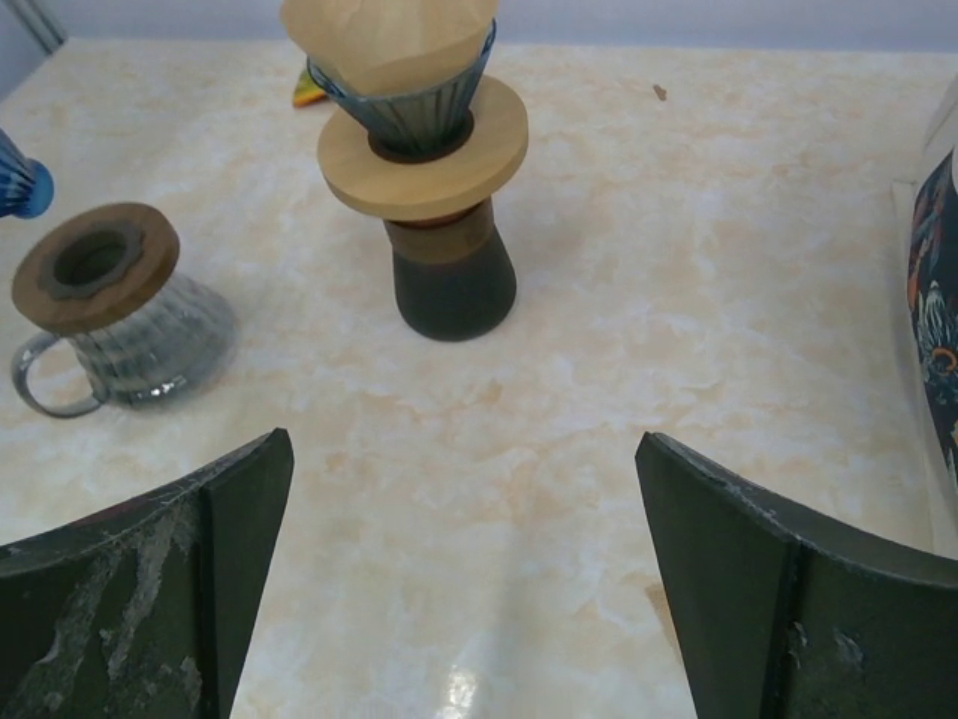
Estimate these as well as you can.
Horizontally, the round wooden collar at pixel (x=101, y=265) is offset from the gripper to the left.
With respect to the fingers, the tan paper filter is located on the left.
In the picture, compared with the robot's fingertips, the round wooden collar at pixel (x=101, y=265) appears higher.
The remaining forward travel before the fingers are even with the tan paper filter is 18.5 cm.
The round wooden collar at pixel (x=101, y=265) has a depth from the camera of 37.6 cm.
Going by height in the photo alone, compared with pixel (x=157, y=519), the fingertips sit higher.
